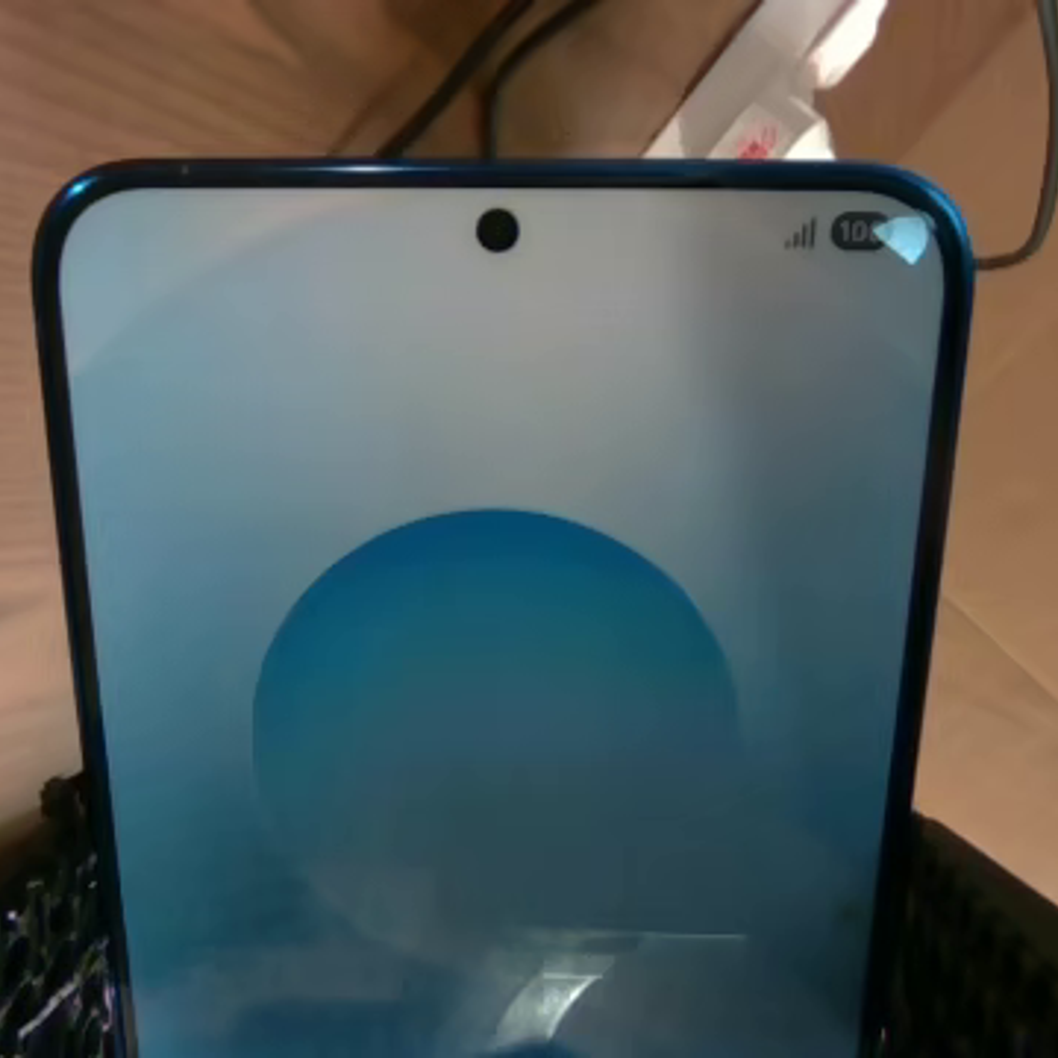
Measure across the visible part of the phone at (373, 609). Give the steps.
Actual span ≈ 7.5 cm
Edge pixels: (69, 609), (933, 609)
Span in the image = 933 - 69 = 864 px
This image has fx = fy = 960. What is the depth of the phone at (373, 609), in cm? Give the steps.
Distance = focal length × actual span / span in the image = 960 × 7.5 / 864 = 8.3 cm
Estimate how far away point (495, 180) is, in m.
0.074
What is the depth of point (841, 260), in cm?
7.5
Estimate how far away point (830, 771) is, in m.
0.085
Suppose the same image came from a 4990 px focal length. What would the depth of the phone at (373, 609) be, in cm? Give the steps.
Distance = focal length × actual span / span in the image = 4990 × 7.5 / 864 = 43.3 cm
